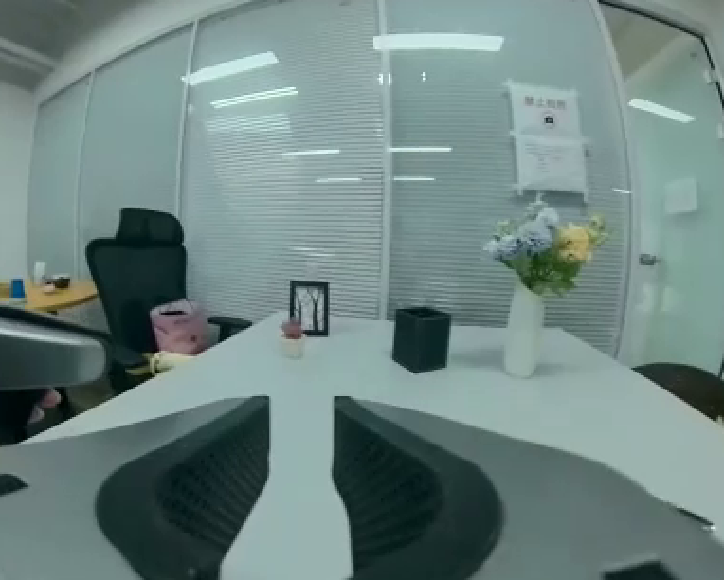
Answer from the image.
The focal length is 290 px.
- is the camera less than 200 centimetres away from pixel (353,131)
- yes
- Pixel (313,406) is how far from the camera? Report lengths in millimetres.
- 444 millimetres
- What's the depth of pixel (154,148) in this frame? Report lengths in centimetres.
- 124.3 centimetres
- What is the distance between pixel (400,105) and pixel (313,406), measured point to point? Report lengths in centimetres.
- 118.0 centimetres
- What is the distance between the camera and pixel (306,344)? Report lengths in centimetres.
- 72.4 centimetres
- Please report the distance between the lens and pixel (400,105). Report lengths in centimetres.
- 108.4 centimetres
